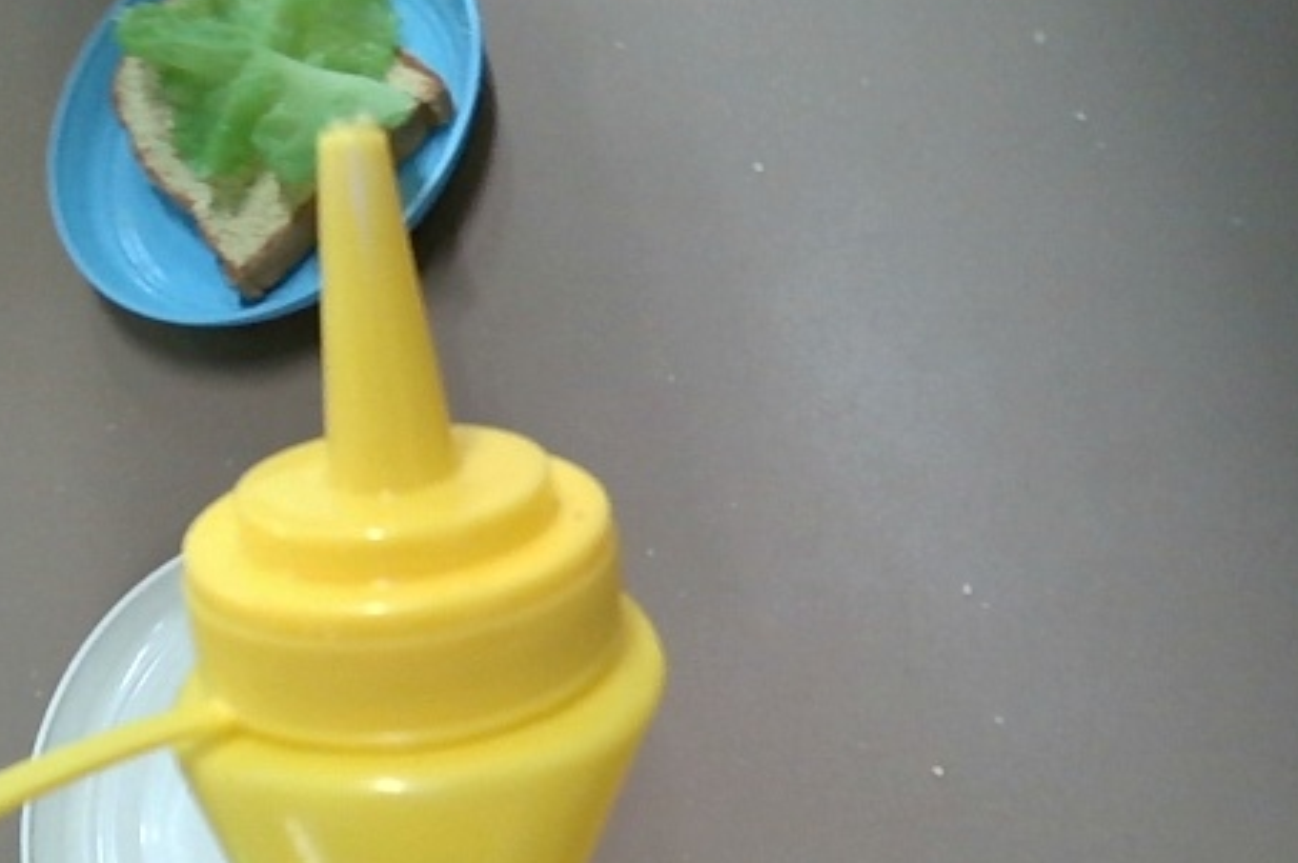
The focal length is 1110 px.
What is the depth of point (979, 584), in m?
0.35
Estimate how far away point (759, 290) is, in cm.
38.8
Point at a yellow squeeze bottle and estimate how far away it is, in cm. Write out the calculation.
Location: (430, 658)
Edge pixels: (195, 638), (622, 777)
Span in pixels = sqrt((622 - 195)^2 + (777 - 638)^2) = 449 px
Real span ≈ 3.8 cm
Depth = focal length * real span / span in pixels = 1110 * 3.8 / 449 = 9.4 cm
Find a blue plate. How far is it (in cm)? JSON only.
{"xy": [138, 250], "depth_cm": 45.7}
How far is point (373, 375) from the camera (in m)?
0.09
